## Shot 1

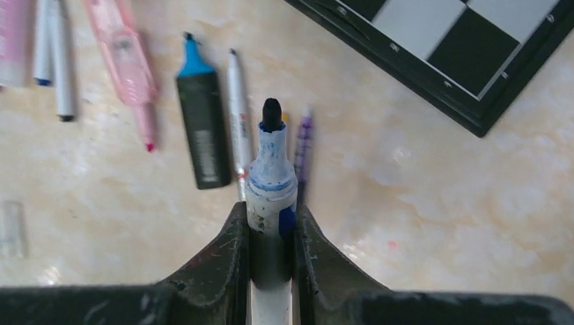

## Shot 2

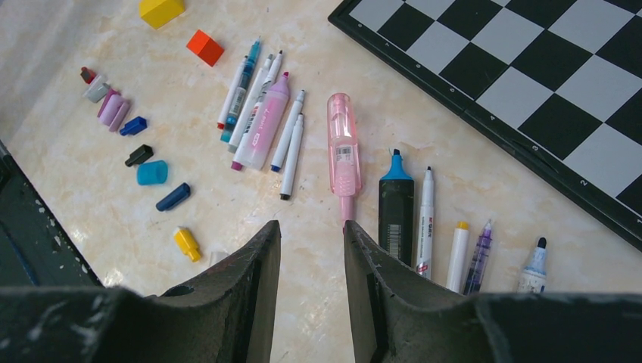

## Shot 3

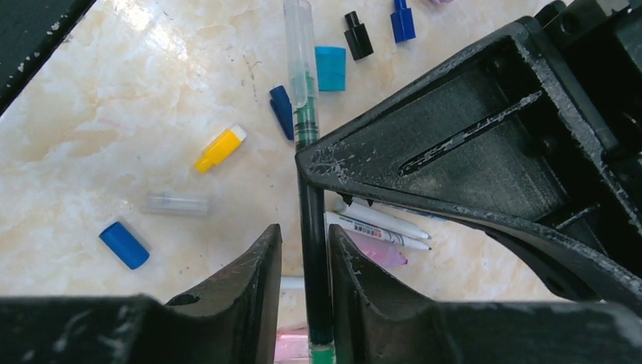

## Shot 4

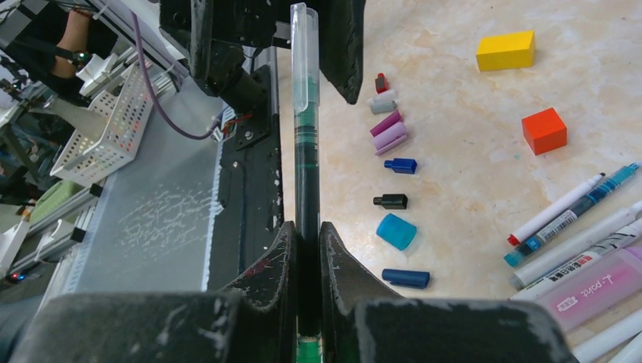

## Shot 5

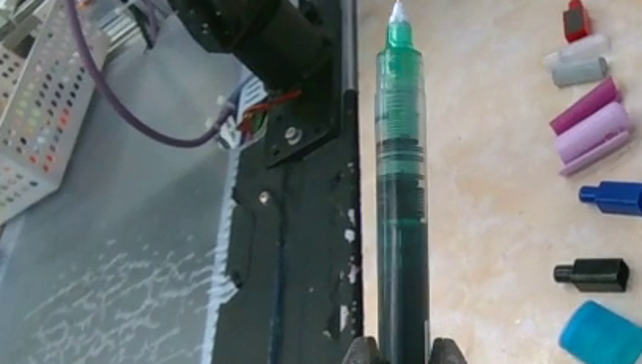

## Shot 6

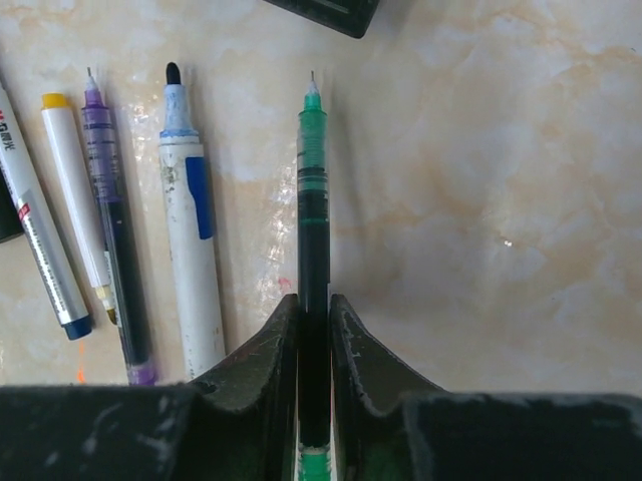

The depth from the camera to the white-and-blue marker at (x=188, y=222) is 6 inches.
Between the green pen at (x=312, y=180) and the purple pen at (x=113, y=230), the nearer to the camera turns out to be the green pen.
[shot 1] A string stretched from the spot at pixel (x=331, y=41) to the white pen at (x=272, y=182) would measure 6 inches.
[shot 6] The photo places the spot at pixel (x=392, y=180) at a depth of 6 inches.
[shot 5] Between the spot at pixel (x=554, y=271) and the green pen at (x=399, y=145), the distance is 8 inches.
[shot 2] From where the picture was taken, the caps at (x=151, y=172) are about 14 inches away.
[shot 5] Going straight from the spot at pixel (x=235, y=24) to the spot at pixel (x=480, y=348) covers 12 inches.
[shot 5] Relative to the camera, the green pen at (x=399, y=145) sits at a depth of 5 inches.
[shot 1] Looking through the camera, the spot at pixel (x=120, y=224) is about 11 inches away.
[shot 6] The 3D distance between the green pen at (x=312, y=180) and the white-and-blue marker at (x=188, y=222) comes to 2 inches.
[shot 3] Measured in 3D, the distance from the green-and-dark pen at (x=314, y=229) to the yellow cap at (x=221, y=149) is 5 inches.
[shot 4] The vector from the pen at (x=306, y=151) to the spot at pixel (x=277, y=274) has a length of 2 inches.
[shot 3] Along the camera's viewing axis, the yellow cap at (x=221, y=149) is 9 inches out.
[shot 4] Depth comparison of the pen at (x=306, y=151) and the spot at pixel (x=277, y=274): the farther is the pen at (x=306, y=151).
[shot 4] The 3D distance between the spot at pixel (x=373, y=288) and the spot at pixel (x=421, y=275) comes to 9 inches.
